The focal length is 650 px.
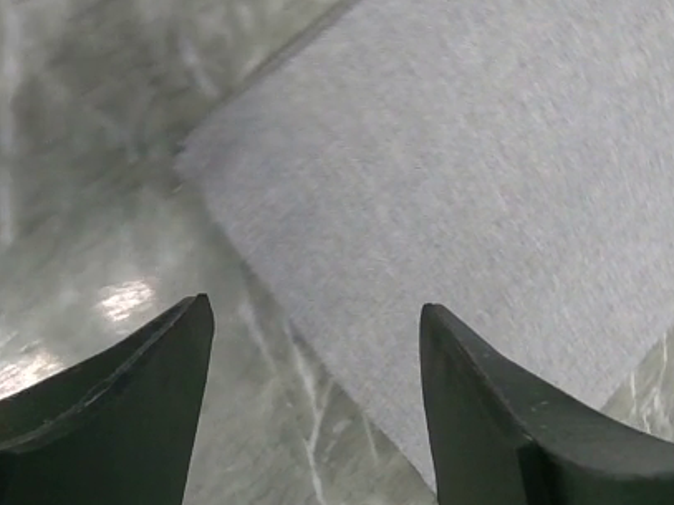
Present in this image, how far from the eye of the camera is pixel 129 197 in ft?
0.73

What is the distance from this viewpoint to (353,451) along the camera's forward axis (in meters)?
0.29

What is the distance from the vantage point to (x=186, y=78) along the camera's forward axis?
22.2 cm

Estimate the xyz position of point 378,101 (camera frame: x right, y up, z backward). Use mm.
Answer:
(17, 60, -258)

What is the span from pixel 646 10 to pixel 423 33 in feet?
0.44

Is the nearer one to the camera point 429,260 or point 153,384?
point 153,384

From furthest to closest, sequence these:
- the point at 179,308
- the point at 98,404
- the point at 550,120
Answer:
1. the point at 550,120
2. the point at 179,308
3. the point at 98,404

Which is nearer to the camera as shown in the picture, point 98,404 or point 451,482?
point 98,404

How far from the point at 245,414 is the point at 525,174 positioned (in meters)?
0.17

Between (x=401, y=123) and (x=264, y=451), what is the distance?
147mm

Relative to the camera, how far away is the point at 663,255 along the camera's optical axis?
36.3 cm

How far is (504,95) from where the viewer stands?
0.939 feet

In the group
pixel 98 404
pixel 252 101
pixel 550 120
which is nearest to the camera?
pixel 98 404

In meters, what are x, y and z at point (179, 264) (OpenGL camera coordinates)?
(-0.057, -0.004, -0.237)

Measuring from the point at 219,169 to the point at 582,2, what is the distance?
0.19m

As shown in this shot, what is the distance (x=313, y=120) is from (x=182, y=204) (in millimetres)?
59

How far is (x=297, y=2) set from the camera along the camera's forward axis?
23.4cm

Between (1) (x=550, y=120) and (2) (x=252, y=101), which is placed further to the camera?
(1) (x=550, y=120)

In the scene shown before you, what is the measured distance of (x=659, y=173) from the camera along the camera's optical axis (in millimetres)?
346

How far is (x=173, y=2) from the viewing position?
214 millimetres

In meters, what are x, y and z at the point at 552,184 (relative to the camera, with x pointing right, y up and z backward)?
(0.103, 0.032, -0.308)

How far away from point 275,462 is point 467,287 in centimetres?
11.5

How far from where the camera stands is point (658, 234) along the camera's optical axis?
35.7 centimetres
